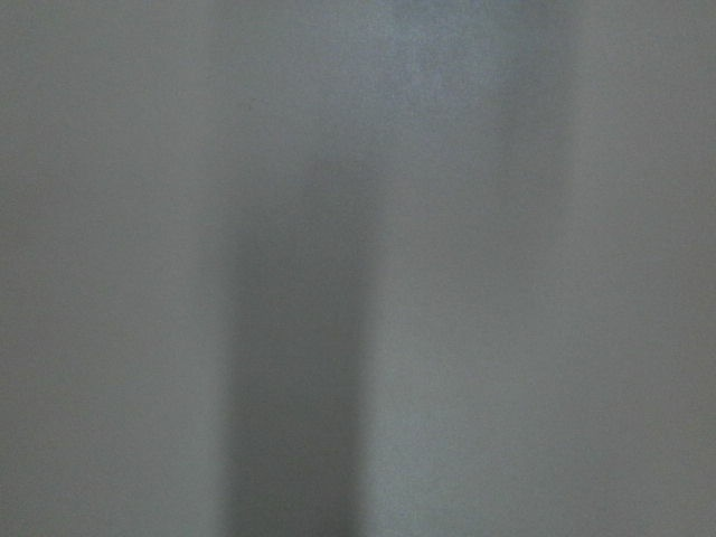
Input: How far into the scene is the point at x=90, y=452, counting from the camera? (Unit: centimeters)
Output: 36.7 cm
Input: The point at x=34, y=145: less than 90 cm from camera? Reply YES or NO.
Output: YES
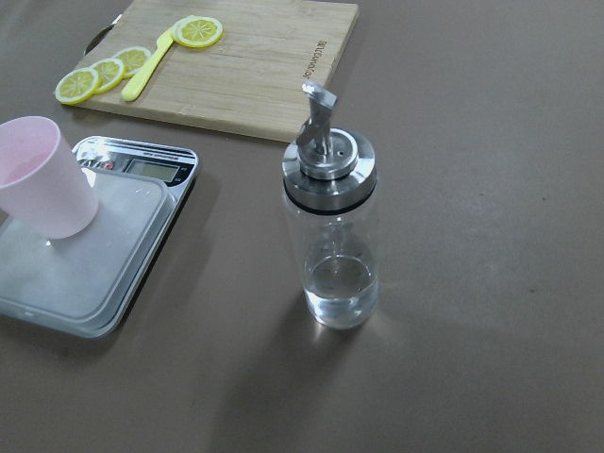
Input: How far into the scene is the point at x=427, y=214, counting from the camera? (Unit: centimeters)
Output: 40.4 cm
Input: The point at x=465, y=287: less than 60 cm from camera? Reply YES or NO.
Output: YES
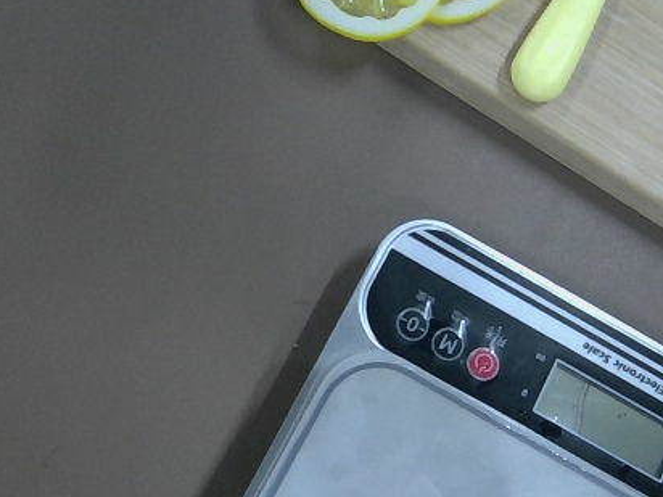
Input: How far into the scene is the point at x=451, y=467, counting from the camera? (Unit: centimeters)
Output: 24.2 cm
Input: The point at x=404, y=31: less than 20 cm from camera? Reply YES or NO.
Output: NO
